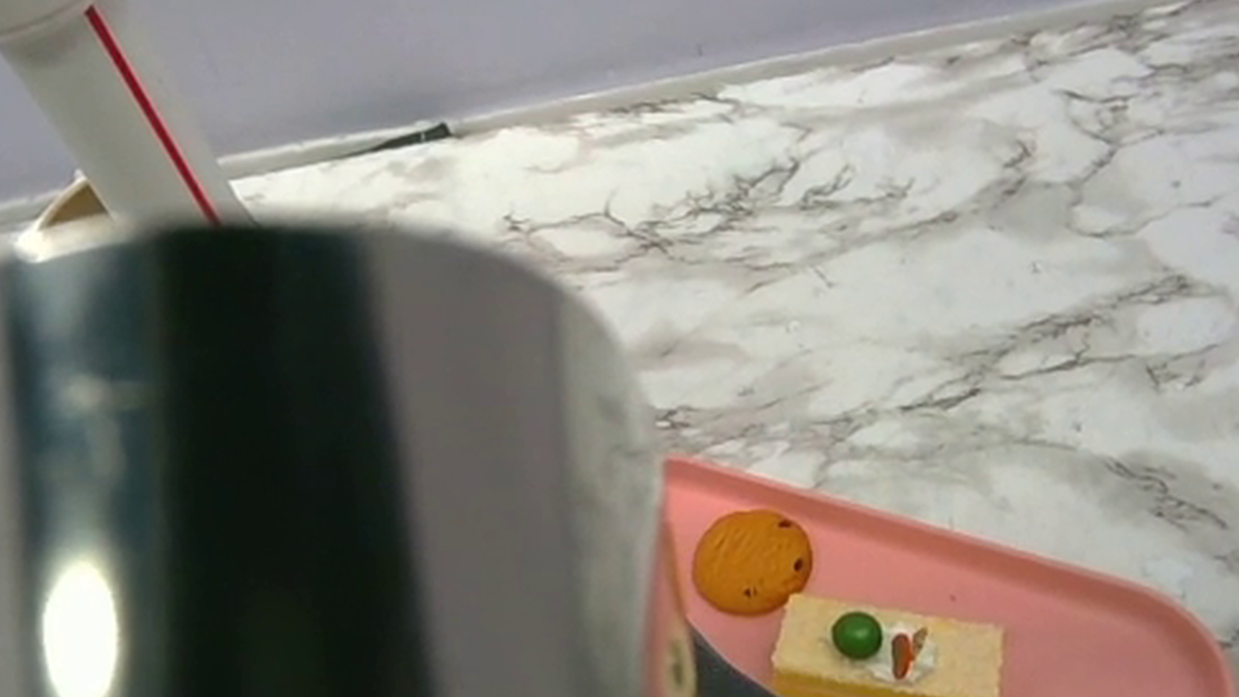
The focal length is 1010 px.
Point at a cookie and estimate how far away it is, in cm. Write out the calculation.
Pixel: (754, 559)
Endpoints: (692, 561), (811, 561)
Size in the image = 811 - 692 = 119 px
Real size ≈ 4.2 cm
Depth = focal length × real size / size in the image = 1010 × 4.2 / 119 = 35.6 cm
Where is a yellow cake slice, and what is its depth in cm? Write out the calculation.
Pixel: (929, 685)
Endpoints: (774, 650), (997, 688)
Size in the image = √((997 - 774)² + (688 - 650)²) = 226 px
Real size ≈ 6.4 cm
Depth = focal length × real size / size in the image = 1010 × 6.4 / 226 = 28.6 cm
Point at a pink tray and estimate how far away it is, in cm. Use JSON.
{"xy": [1119, 685], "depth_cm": 31.2}
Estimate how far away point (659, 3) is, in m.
0.543
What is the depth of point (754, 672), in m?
0.346
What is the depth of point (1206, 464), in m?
0.351
